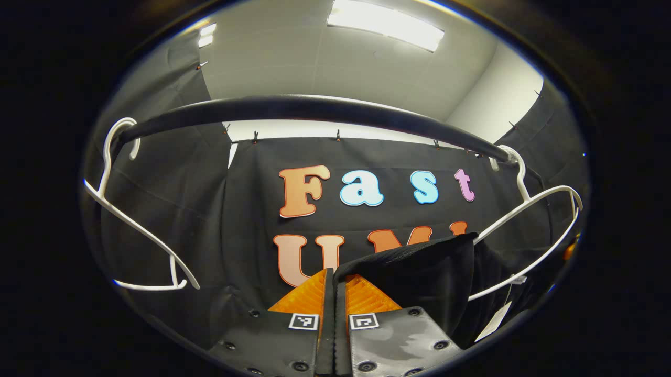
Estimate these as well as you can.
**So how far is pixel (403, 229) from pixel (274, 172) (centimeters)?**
64.1 cm

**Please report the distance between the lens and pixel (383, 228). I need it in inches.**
24.7 in

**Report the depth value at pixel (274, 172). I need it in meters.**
0.749 m

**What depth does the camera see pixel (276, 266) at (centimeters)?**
57.8 cm

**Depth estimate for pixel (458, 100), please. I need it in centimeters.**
134.0 cm

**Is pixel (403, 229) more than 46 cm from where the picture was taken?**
yes

